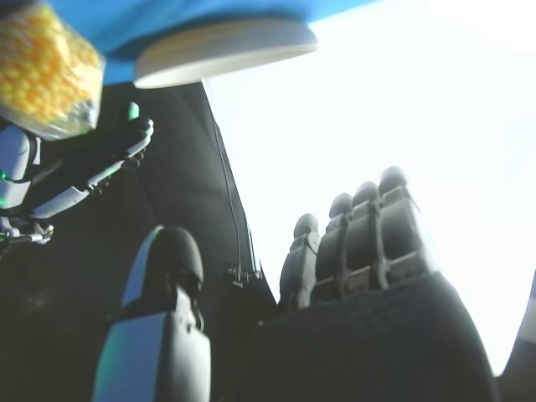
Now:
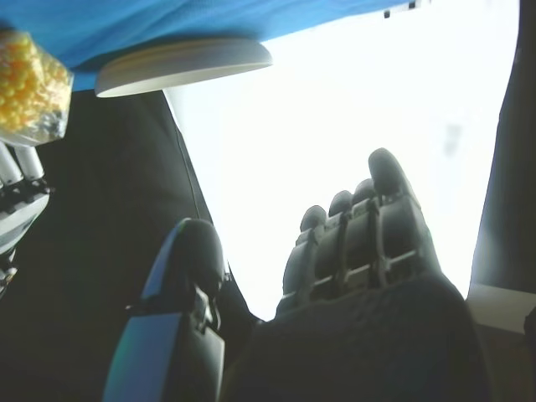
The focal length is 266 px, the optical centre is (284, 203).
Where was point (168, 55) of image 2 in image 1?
[206, 39]
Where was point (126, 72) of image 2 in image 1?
[163, 59]
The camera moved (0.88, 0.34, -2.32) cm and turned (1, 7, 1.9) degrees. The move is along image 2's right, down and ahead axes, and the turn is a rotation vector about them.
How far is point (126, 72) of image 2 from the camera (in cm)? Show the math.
Match in image 1: (163, 59)
Lens distortion: too large to triangulate
Depth ≈ 22.3 cm
